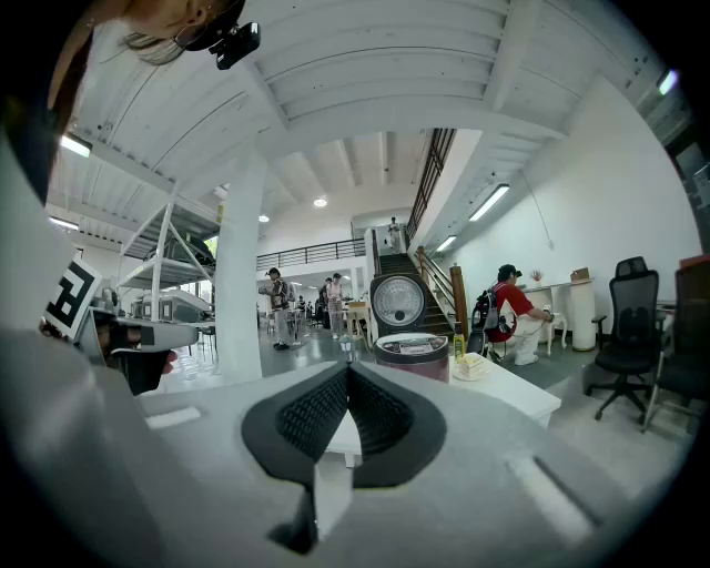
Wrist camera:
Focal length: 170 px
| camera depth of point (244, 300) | 116 centimeters |
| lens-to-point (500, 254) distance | 259 centimeters |
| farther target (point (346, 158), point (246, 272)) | point (346, 158) |
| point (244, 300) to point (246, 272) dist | 22 centimeters |
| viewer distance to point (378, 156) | 473 centimeters |
